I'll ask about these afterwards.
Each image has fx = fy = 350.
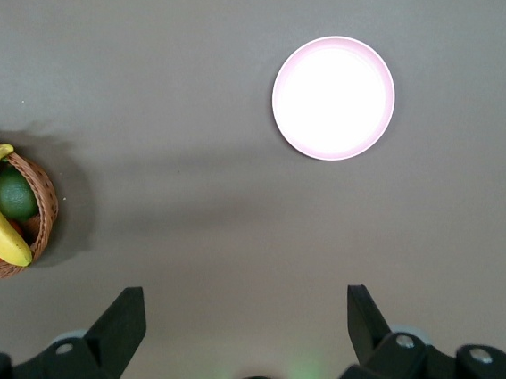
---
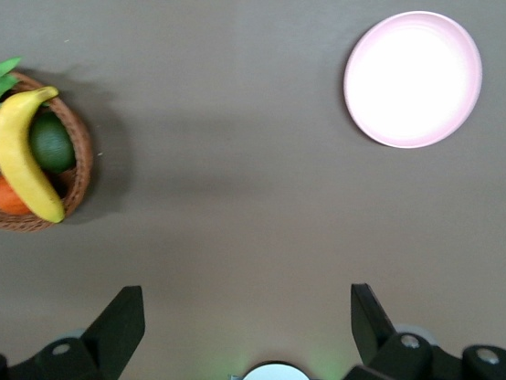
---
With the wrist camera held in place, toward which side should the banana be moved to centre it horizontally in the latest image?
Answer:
right
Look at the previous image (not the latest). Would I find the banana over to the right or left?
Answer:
left
